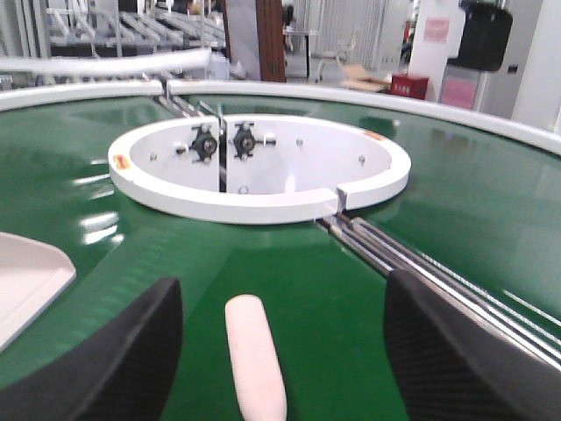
What's the distance from my viewpoint to the spot at pixel (x=308, y=168)?
A: 28.9 inches B: 17.7 inches C: 47.1 inches D: 10.9 inches
C: 47.1 inches
Which is nearer to us in this shot, the spot at pixel (x=103, y=321) or the spot at pixel (x=145, y=360)?
A: the spot at pixel (x=103, y=321) B: the spot at pixel (x=145, y=360)
B: the spot at pixel (x=145, y=360)
For this photo, is the spot at pixel (x=244, y=308) or the spot at pixel (x=126, y=104) closer to the camera?
A: the spot at pixel (x=244, y=308) B: the spot at pixel (x=126, y=104)
A: the spot at pixel (x=244, y=308)
How far is the spot at pixel (x=268, y=360) from me, looking through this camera?
A: 63.9 inches B: 30.0 inches C: 6.6 inches D: 14.0 inches
D: 14.0 inches
Guess how far the spot at pixel (x=27, y=113) is from the lens.
A: 96.0 inches B: 23.9 inches C: 47.9 inches D: 192.3 inches
C: 47.9 inches
